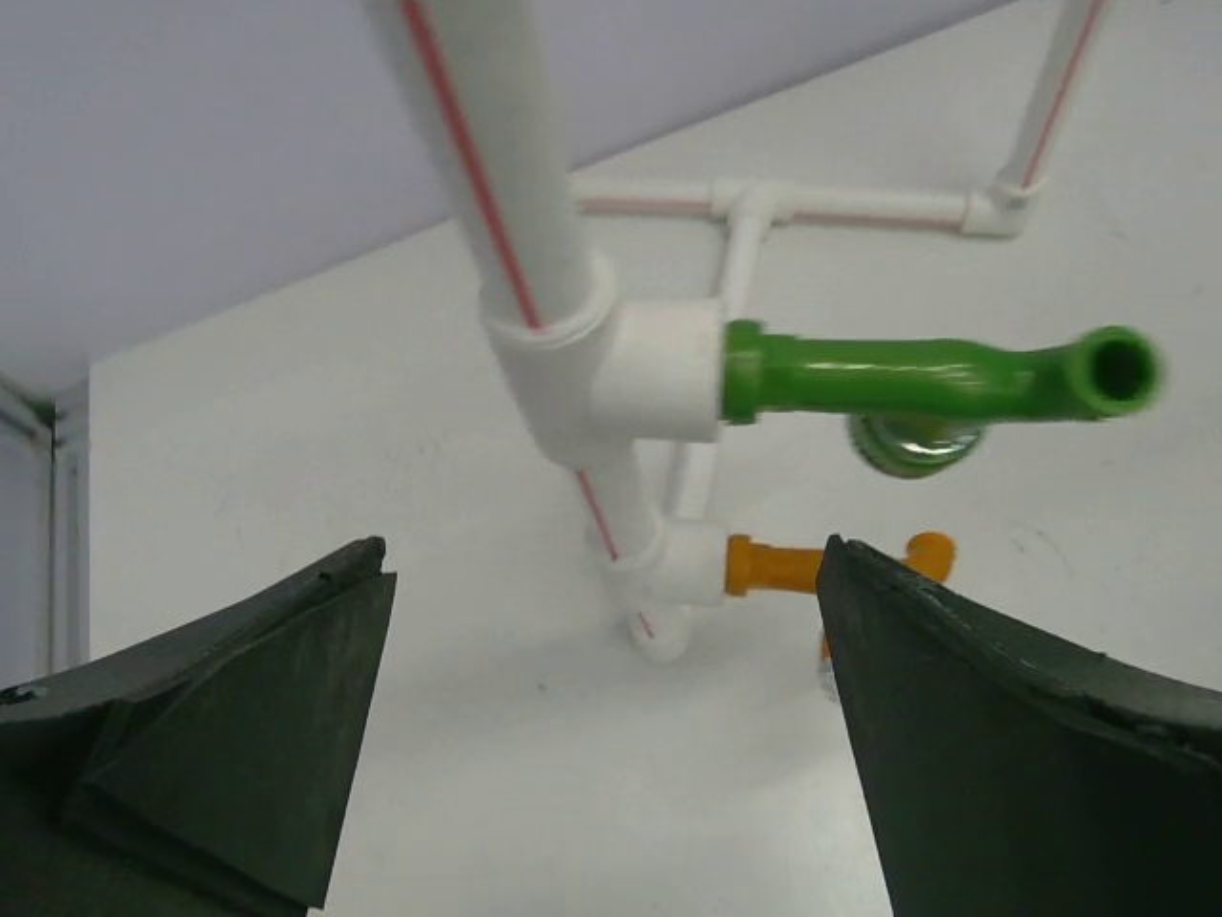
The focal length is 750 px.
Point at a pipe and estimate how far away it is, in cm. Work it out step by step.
Location: (1096, 377)
Opposite edges: (726, 372), (1158, 372)
Span in pixels = 1158 - 726 = 432 px
True span: about 8.9 cm
Depth = focal length * true span / span in pixels = 750 * 8.9 / 432 = 15.5 cm
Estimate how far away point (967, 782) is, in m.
0.09
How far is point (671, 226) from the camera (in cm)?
62.1
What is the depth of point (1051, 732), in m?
0.07
